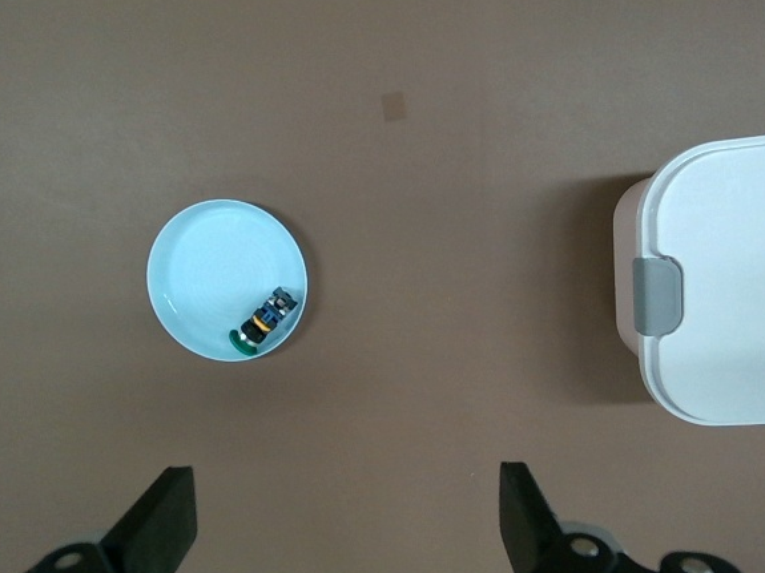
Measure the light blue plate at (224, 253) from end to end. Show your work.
Real span ≈ 18.3 cm
Edges: (227, 201), (227, 360)
Apparent span = 360 - 201 = 159 px
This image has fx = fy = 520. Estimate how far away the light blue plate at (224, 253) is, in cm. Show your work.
Distance = focal length × real span / apparent span = 520 × 18.3 / 159 = 59.8 cm
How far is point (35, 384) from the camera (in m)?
0.636
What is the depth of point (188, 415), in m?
0.628
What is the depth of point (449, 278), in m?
0.582
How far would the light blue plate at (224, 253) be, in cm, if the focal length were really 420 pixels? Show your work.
Distance = focal length × real span / apparent span = 420 × 18.3 / 159 = 48.3 cm
